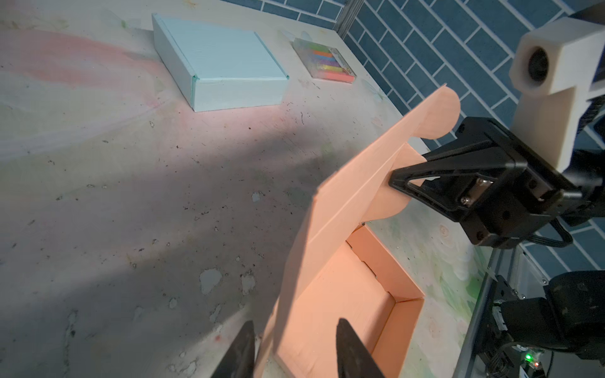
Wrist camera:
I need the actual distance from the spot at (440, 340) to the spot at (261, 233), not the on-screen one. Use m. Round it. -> It comes to 0.28 meters.
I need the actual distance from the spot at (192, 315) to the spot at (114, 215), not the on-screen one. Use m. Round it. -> It comes to 0.11 meters.
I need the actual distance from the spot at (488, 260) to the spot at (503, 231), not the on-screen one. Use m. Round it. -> It comes to 0.39 meters.
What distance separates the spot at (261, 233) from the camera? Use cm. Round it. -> I'd say 24 centimeters.
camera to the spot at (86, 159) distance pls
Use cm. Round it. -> Depth: 19 centimeters.
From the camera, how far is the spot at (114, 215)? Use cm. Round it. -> The camera is 18 centimeters from the spot at (114, 215).
